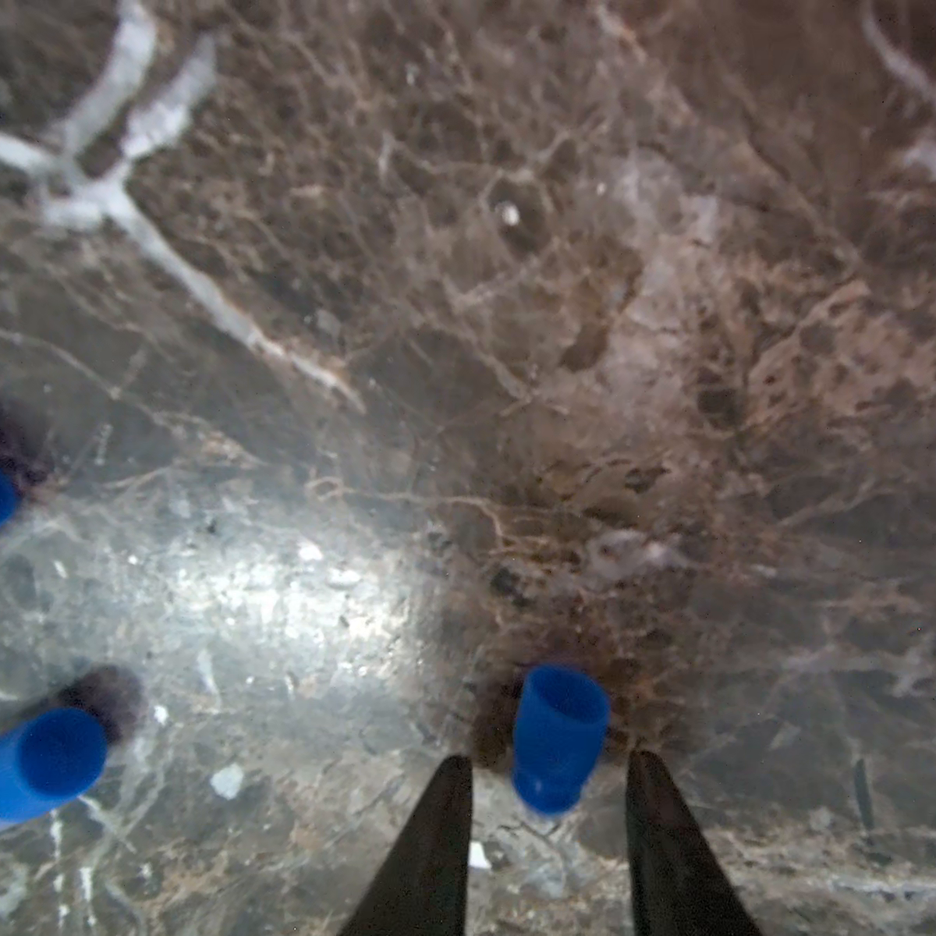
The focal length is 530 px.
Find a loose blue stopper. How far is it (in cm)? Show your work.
Pixel: (561, 734)
Edge pixels: (512, 731), (601, 752)
Apparent size = √((601 − 512)² + (752 − 731)²) = 91 px
Physical size ≈ 1.5 cm
Distance from the camera = focal length × physical size / apparent size = 530 × 1.5 / 91 = 8.7 cm
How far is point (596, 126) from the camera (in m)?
0.075
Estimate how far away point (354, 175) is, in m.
0.077
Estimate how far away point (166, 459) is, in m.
0.088
